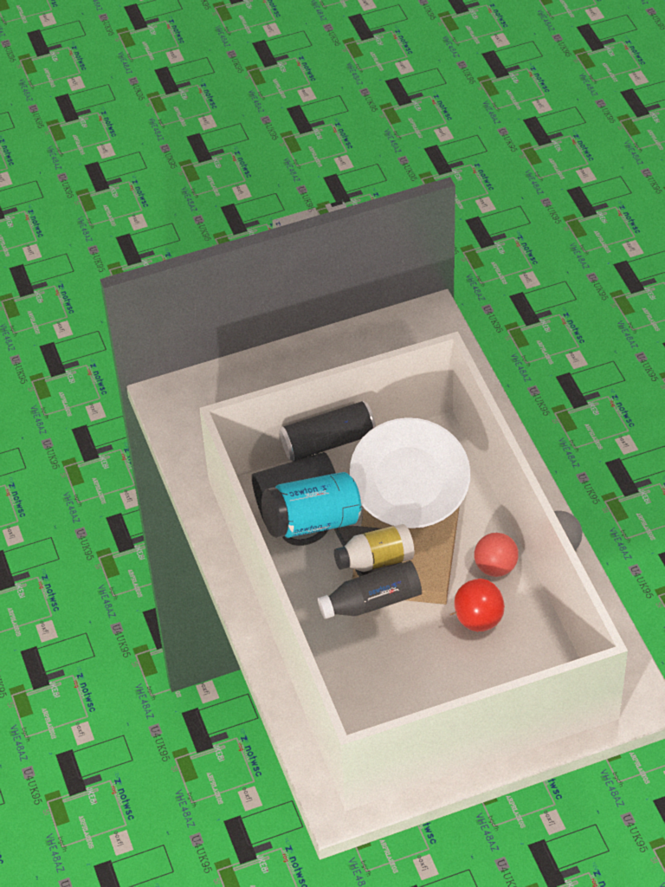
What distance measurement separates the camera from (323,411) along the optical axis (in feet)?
10.857

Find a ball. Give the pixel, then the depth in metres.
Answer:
(496,554), 3.177 metres

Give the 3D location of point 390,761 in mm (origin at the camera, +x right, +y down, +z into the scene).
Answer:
(76, 418, 2940)

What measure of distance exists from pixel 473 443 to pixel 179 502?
44.8cm

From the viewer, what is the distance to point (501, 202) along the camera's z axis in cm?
492.5

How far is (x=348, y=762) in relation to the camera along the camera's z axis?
2.904 meters

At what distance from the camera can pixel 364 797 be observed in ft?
9.803

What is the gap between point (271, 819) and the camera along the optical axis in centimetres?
398.9

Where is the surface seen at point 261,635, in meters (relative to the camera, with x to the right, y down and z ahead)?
(-0.101, 0.272, 3.178)

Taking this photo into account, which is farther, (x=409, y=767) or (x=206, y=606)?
(x=206, y=606)

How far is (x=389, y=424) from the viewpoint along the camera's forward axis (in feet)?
10.491

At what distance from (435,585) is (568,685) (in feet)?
1.002

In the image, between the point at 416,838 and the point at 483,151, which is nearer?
the point at 416,838

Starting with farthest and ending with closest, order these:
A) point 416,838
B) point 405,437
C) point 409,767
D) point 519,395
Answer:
point 519,395 → point 416,838 → point 405,437 → point 409,767

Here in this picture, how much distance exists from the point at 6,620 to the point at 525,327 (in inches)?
49.27

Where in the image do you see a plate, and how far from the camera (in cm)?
(410,472), 318.6 cm

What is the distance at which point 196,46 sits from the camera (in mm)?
5280

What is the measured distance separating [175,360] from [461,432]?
46.1 centimetres

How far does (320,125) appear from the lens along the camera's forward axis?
16.725 ft
